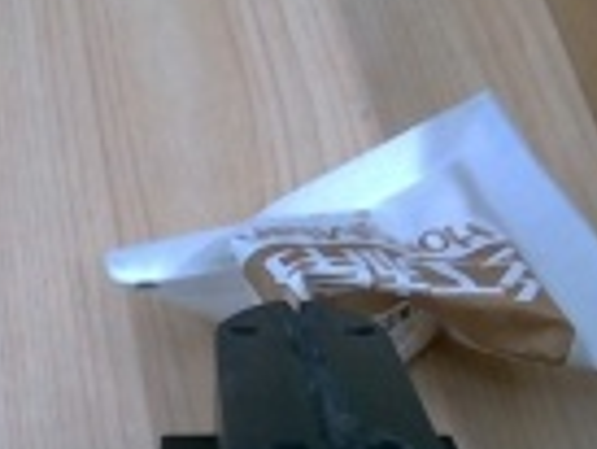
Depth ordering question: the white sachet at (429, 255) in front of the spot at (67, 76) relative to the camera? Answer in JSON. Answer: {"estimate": true}
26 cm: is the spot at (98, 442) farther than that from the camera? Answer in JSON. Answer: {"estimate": false}
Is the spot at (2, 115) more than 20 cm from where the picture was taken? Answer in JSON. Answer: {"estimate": false}
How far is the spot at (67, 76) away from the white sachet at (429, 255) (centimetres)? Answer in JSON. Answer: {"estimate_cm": 7.9}
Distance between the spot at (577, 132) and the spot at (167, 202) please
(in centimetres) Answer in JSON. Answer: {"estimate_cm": 6.9}
